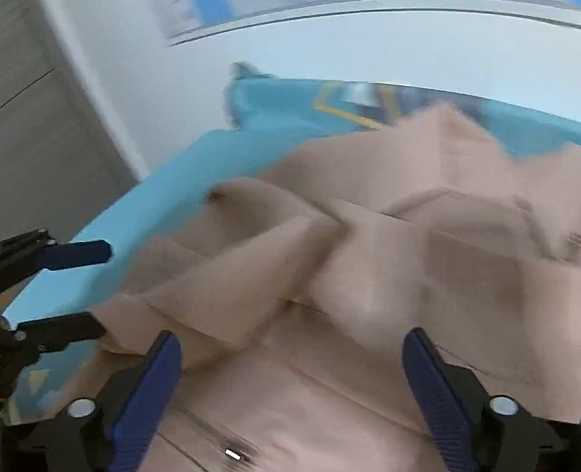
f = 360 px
Q: What's the depth to pixel [366, 47] in inches?
A: Maybe 15.0 inches.
Q: Do you think pixel [323, 34] or pixel [569, 419] is closer to the camera?
A: That's pixel [569, 419].
Q: Camera-wise, pixel [288, 4] or pixel [326, 317], which is closer?
A: Pixel [326, 317], it seems.
Q: Does the gap between the lens and pixel [406, 42] exceed 6 inches? Yes or no?
A: Yes.
Q: What is the depth value of pixel [82, 365] in inches?
A: 10.1 inches, roughly.
Q: distance pixel [366, 47] and pixel [323, 34]
Answer in inches.
A: The distance is about 2.6 inches.
